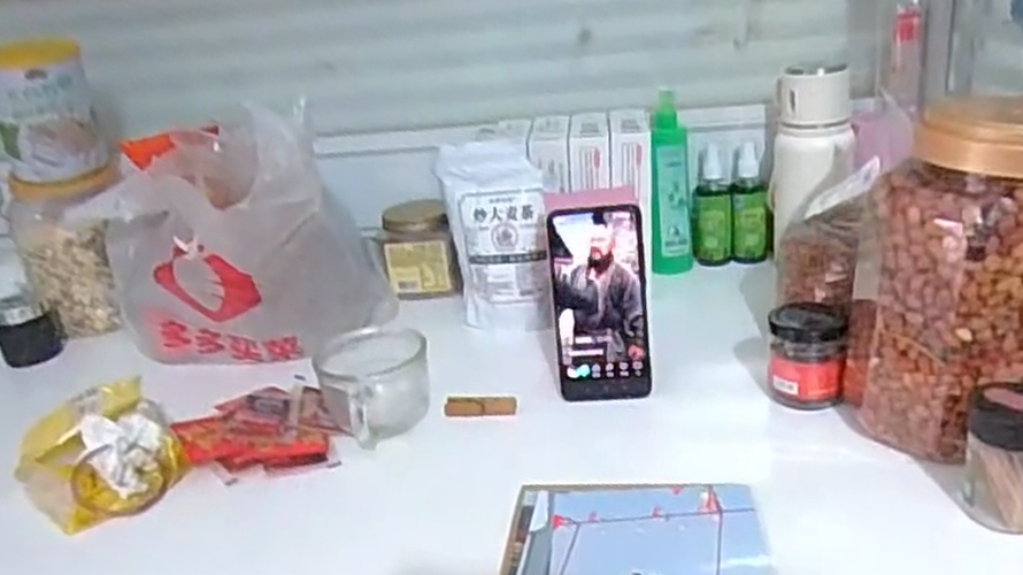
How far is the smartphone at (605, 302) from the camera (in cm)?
71.8
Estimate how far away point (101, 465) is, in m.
0.655
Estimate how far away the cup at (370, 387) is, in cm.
70.4
